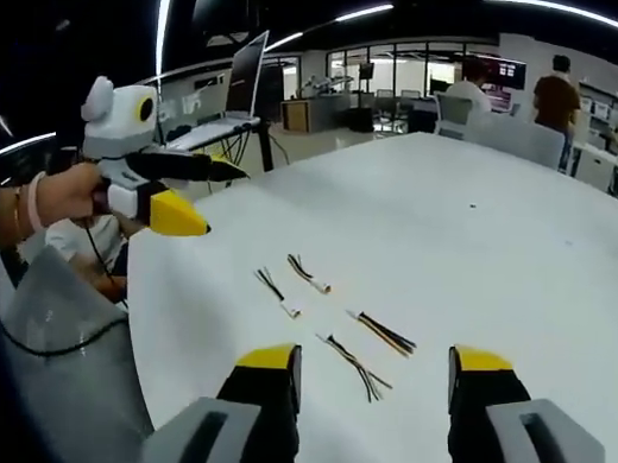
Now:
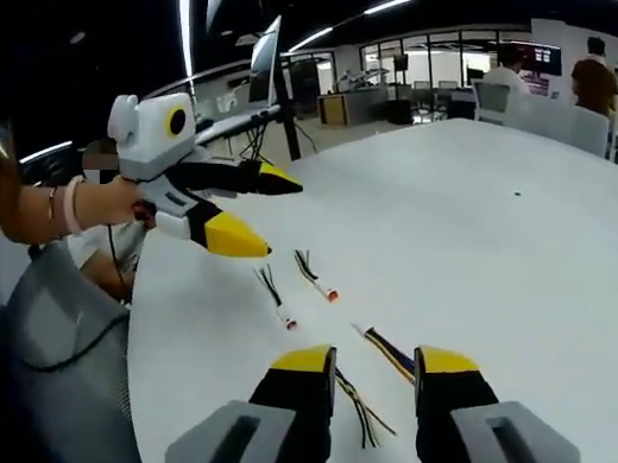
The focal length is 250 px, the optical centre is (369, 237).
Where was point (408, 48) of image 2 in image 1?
[374, 56]
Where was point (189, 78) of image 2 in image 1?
[157, 77]
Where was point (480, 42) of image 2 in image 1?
[447, 53]
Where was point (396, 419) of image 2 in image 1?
[391, 378]
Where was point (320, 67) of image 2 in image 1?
[285, 71]
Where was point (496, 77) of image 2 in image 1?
[459, 91]
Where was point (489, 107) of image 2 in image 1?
[450, 119]
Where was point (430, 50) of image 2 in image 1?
[396, 59]
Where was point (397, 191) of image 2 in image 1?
[369, 203]
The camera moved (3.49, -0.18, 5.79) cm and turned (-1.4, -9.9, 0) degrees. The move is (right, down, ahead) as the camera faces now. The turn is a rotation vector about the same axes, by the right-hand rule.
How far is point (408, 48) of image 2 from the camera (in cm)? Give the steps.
In image 1: (374, 56)
Lens distortion: too large to triangulate
Depth: about 478.1 cm
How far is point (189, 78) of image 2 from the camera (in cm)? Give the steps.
In image 1: (157, 77)
Lens distortion: too large to triangulate
Depth: about 373.7 cm
